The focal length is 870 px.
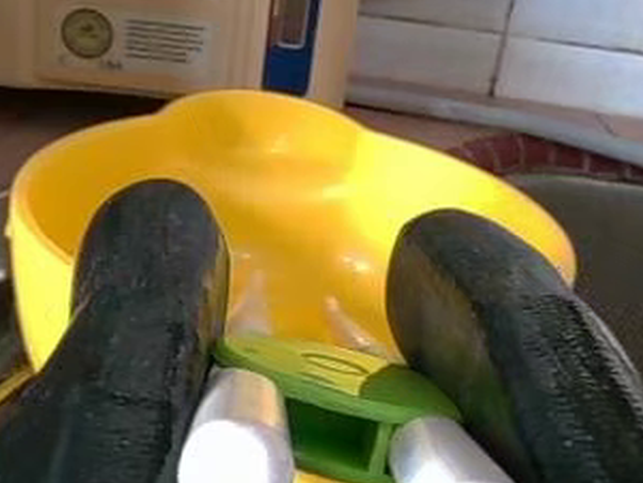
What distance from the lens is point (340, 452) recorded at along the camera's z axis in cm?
7.8

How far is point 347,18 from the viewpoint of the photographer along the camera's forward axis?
330 mm

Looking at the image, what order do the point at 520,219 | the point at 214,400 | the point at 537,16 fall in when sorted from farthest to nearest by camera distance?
1. the point at 537,16
2. the point at 520,219
3. the point at 214,400

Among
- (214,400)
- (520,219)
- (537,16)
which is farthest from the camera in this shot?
(537,16)

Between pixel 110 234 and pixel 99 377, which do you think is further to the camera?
pixel 110 234

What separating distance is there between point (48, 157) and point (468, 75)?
35.8cm

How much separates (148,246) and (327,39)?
25.5 centimetres

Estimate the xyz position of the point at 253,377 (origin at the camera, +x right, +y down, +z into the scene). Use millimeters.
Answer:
(-6, 11, 72)

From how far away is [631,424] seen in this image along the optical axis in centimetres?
6.5

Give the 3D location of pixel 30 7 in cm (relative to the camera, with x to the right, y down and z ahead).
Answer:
(-10.9, -8.8, 31.1)

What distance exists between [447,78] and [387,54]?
37mm

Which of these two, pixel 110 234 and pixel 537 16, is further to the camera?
pixel 537 16

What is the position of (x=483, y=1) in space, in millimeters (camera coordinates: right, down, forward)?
(89, -134, 480)

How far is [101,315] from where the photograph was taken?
73 millimetres

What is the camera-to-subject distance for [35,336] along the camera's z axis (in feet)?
0.50

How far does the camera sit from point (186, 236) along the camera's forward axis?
0.09 m

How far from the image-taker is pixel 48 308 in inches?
5.62

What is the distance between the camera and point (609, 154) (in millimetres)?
430

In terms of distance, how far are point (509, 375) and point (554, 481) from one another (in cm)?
1.0

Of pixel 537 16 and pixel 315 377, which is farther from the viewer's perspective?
pixel 537 16

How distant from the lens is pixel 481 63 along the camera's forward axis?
0.49 metres

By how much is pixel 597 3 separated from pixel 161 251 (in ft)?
1.48

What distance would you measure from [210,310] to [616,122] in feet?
1.48
